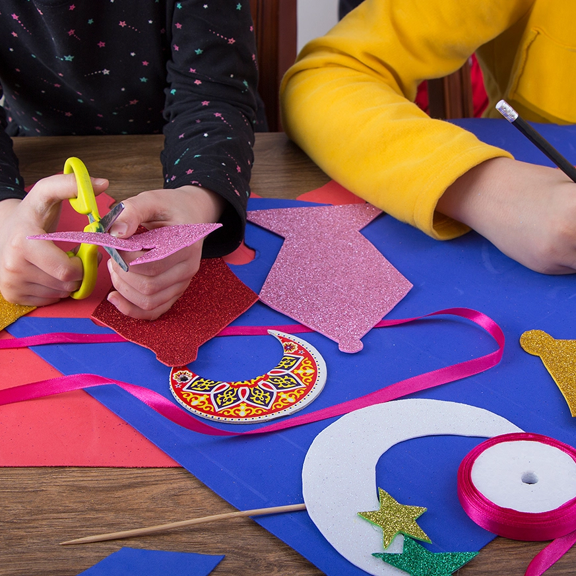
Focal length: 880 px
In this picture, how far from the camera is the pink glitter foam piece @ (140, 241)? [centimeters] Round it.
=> 65 centimetres
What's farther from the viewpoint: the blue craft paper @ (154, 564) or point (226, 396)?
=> Point (226, 396)
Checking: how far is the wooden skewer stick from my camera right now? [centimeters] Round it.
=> 53 centimetres
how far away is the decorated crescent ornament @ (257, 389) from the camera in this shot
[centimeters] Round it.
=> 63 centimetres
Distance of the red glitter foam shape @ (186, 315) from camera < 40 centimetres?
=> No
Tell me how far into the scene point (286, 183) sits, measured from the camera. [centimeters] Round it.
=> 92 centimetres
